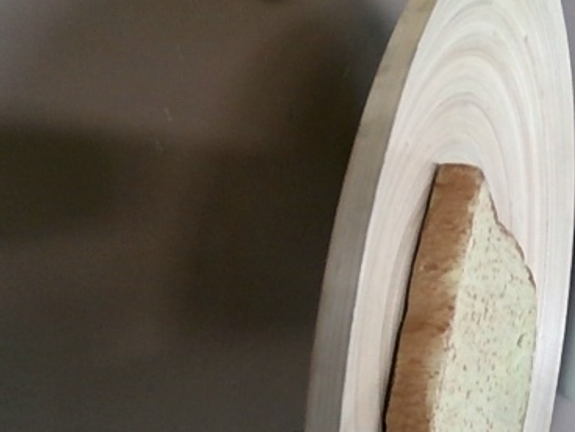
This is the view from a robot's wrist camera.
closer to camera (point [264, 360] vs point [125, 274]): point [125, 274]
distance from camera to point [361, 406]: 183 mm
further back: point [400, 185] or point [496, 60]: point [496, 60]
